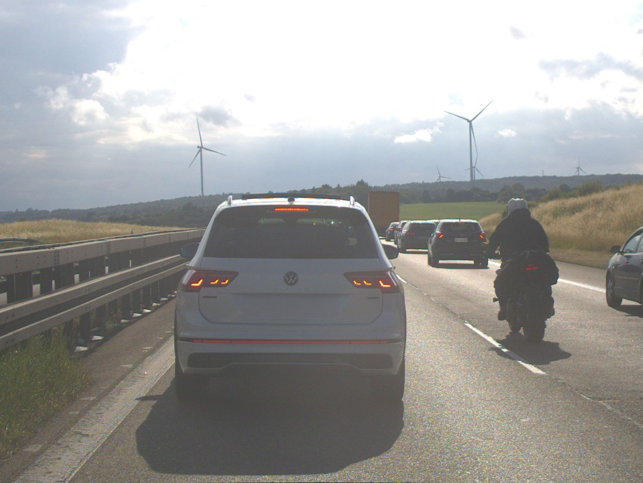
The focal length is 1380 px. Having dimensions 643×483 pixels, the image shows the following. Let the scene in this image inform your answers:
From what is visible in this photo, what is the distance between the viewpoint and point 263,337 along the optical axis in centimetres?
1005

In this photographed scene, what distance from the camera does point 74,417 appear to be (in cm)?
1035

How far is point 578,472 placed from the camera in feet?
27.0

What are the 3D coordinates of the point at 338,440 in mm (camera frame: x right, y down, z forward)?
(113, 1345, 9413)

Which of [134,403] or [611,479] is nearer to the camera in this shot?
[611,479]

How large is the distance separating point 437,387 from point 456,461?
3.64 m

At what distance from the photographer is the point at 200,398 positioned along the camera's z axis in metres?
10.5

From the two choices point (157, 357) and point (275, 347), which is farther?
point (157, 357)

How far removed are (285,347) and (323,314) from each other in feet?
1.27

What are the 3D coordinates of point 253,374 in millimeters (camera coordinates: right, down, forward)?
(-495, 967, 10050)

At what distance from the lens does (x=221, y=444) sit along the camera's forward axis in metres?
9.59

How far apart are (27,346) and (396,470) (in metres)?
4.35

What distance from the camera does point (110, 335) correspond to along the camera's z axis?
60.1 feet

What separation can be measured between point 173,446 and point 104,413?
161 cm

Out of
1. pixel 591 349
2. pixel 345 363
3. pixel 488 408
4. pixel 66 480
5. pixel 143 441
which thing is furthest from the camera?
pixel 591 349

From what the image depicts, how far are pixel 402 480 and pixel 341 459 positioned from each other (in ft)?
2.48

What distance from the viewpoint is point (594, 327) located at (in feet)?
62.6

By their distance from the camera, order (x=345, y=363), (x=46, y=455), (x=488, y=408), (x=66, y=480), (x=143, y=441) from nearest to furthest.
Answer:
1. (x=66, y=480)
2. (x=46, y=455)
3. (x=143, y=441)
4. (x=345, y=363)
5. (x=488, y=408)

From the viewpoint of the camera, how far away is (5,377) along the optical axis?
31.5ft

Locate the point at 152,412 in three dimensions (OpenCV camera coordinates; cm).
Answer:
(-130, 131, 1060)

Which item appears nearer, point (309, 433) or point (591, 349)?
point (309, 433)

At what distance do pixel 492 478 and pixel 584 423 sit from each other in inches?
94.4

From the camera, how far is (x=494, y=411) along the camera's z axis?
35.2 feet
